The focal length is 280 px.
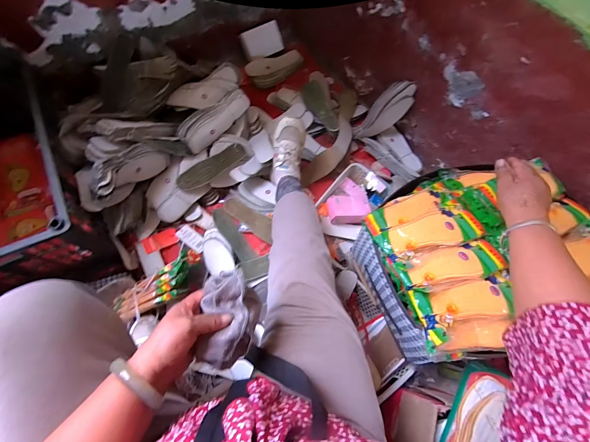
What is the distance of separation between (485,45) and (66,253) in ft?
3.594

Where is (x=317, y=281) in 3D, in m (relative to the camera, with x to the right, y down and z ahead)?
(0.039, 0.104, 0.489)

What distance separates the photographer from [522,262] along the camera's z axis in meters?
0.367

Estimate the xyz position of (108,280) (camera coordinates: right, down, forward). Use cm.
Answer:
(-49.2, 15.7, 73.3)

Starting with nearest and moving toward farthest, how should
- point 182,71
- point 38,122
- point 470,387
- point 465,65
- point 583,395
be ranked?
1. point 583,395
2. point 470,387
3. point 38,122
4. point 465,65
5. point 182,71

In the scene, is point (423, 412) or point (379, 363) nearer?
point (423, 412)

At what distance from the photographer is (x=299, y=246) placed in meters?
0.526

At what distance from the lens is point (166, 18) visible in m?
0.854

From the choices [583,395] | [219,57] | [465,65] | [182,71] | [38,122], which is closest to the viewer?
[583,395]

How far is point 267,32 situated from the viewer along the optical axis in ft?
3.557

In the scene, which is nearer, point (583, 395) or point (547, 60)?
point (583, 395)

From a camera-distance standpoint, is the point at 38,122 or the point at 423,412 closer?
the point at 423,412

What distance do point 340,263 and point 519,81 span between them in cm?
61.5

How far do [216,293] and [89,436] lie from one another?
0.581 ft

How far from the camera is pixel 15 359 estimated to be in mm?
298

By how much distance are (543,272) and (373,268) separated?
28.0cm

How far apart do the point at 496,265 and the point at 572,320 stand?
21.2cm

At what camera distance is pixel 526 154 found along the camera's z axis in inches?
29.99

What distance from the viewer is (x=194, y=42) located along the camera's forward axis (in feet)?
3.270

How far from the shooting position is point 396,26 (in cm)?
84.4

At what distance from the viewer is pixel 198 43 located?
39.47 inches

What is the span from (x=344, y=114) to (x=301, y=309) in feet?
2.688

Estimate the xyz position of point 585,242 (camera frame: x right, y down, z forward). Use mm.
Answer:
(534, 39, 531)
